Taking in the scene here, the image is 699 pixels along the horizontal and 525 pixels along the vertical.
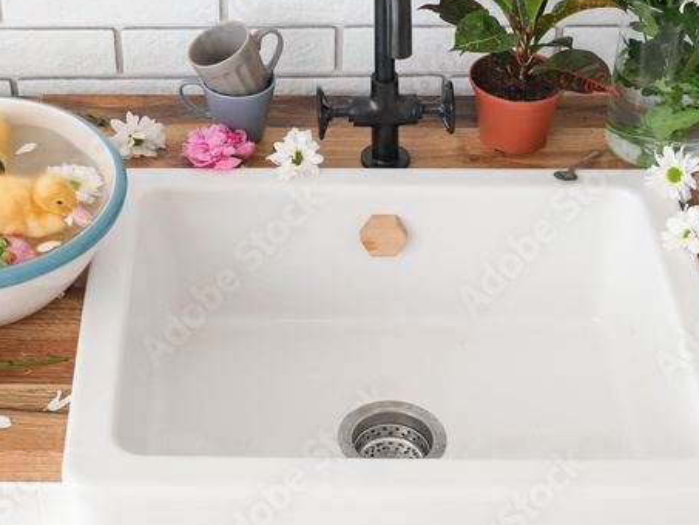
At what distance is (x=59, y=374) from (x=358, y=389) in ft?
1.14

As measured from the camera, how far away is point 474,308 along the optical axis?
4.69ft

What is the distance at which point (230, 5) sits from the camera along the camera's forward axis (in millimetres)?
1488

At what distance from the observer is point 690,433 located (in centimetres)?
113

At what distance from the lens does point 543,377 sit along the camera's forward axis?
136 cm

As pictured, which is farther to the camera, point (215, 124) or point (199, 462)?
point (215, 124)

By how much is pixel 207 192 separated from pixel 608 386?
0.50 metres

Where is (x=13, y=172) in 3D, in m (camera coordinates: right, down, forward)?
(-0.35, -0.09, 1.28)

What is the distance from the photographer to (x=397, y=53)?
114 cm

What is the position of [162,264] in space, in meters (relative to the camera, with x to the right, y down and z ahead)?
(-0.21, 0.00, 1.37)

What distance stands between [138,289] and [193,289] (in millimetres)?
132

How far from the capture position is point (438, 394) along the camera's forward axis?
4.40 feet

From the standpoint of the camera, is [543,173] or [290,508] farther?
[543,173]

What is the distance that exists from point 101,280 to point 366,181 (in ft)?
1.05

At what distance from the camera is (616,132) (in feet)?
4.63

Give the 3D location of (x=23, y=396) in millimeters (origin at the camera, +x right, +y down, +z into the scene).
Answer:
(-300, 123, 1123)

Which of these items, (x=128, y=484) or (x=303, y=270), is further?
(x=303, y=270)

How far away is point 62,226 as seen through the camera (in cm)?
120

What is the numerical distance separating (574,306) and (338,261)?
0.93 feet

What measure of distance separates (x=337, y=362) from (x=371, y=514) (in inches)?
14.5

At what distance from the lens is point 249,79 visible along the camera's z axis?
4.60 ft
